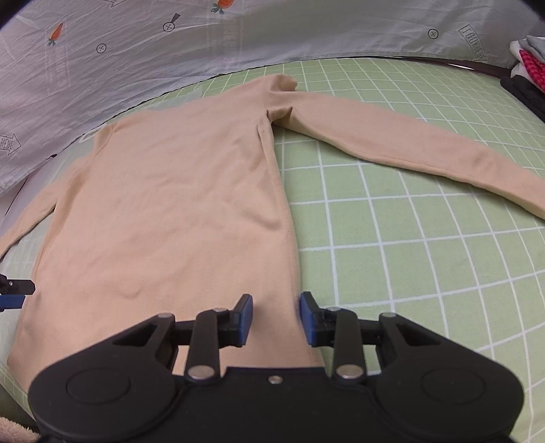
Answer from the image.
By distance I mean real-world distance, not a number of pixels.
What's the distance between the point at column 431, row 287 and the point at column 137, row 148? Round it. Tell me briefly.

It's about 0.40 meters.

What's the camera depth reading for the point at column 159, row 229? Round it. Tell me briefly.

Depth: 0.22 meters.

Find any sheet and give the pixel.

column 426, row 256

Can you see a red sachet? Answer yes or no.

No.

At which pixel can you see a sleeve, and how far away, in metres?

column 409, row 147, 0.24 meters

